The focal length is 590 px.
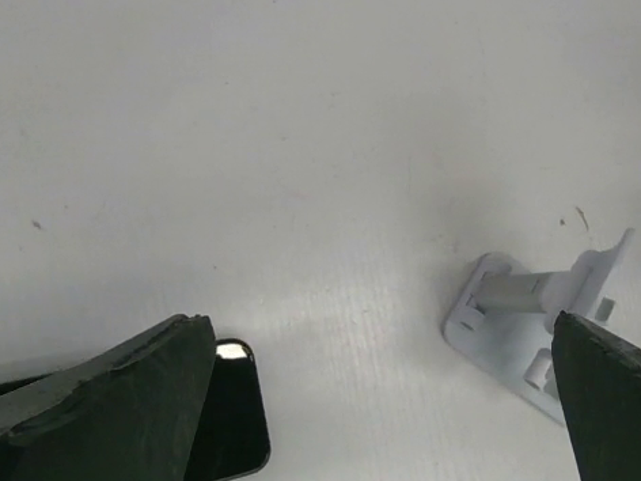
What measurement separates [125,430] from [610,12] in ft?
1.371

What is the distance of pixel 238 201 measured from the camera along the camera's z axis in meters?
0.326

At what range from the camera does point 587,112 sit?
0.376 m

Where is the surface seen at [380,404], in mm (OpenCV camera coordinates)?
(34, 90, 320)

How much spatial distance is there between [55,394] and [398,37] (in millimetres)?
314

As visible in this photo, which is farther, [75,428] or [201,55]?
[201,55]

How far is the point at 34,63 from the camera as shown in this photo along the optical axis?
0.319m

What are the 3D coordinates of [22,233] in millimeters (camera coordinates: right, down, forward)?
(-145, -3, 306)

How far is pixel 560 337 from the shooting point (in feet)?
0.455

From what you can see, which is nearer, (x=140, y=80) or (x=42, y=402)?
(x=42, y=402)

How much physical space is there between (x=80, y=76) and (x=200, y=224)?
0.098 meters

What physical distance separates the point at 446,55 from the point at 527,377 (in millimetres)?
202

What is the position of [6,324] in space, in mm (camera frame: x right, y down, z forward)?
(-150, 40, 298)

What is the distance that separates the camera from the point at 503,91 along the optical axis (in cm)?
36.6

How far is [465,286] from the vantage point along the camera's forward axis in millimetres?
340

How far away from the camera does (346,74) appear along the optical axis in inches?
13.72

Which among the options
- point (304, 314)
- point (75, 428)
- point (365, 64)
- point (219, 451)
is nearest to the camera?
point (75, 428)

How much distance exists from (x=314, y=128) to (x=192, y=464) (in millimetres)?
189

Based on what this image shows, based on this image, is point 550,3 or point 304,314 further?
point 550,3

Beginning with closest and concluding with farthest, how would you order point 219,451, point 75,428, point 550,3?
point 75,428 < point 219,451 < point 550,3

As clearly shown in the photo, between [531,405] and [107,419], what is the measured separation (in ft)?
0.958

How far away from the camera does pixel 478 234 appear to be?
347 millimetres

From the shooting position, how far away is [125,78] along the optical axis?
0.326 m
